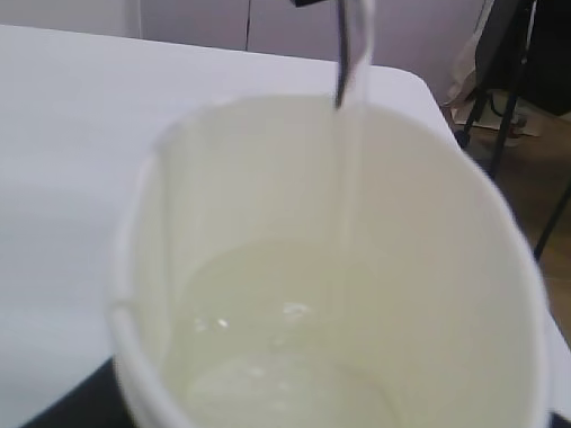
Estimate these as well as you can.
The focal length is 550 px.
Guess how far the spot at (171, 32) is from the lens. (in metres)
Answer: 1.75
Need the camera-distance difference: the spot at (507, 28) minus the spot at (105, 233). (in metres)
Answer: 1.03
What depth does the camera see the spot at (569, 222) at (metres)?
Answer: 1.56
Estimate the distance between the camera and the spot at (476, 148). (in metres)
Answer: 1.83
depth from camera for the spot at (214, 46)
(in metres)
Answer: 1.78
